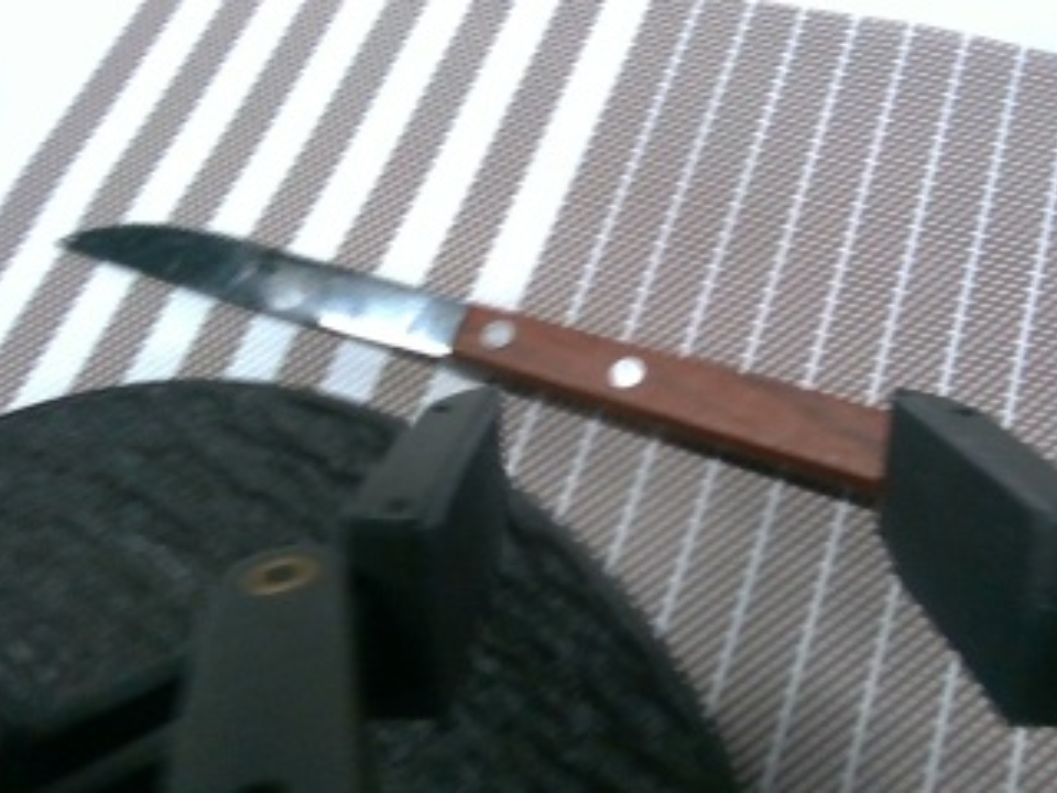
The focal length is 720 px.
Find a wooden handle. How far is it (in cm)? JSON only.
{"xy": [794, 431], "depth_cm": 13.1}
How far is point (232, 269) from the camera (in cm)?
16.4
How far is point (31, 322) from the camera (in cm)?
16.5
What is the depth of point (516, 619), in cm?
11.6
